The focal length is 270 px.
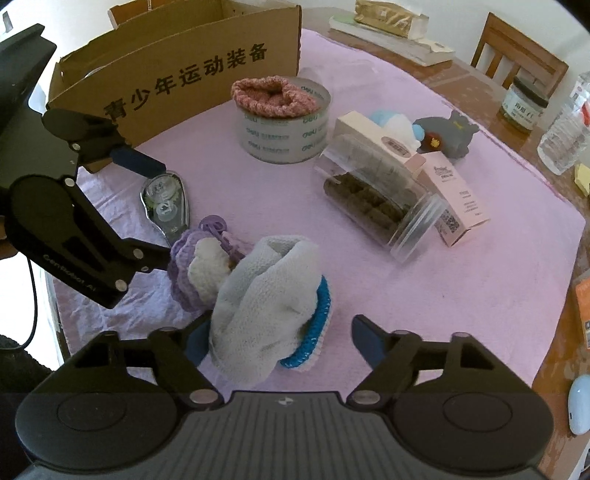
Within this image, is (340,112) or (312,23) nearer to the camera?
(340,112)

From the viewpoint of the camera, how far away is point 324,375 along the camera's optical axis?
6.17 inches

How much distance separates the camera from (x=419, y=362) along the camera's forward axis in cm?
7.8

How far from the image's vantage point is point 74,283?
108 mm

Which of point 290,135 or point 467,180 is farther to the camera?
point 467,180

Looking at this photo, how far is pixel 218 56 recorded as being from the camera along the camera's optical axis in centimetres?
23.1

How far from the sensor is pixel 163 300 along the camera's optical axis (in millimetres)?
180

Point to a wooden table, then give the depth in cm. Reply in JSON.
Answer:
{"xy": [475, 79], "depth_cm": 36.6}

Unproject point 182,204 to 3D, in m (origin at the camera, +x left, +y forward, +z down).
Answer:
(0.084, 0.211, -0.040)

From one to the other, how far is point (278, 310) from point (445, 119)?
247 millimetres

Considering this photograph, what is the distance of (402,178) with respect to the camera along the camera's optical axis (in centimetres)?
17.2

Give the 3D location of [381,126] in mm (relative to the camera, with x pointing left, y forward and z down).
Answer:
(-81, 205, -107)

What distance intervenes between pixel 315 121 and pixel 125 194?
18.6 cm

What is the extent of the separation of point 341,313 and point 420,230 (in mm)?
74

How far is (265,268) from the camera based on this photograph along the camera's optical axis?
124 millimetres

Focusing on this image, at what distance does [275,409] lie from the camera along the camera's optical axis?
53 millimetres

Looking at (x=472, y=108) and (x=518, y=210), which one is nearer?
(x=518, y=210)

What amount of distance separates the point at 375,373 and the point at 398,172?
150mm
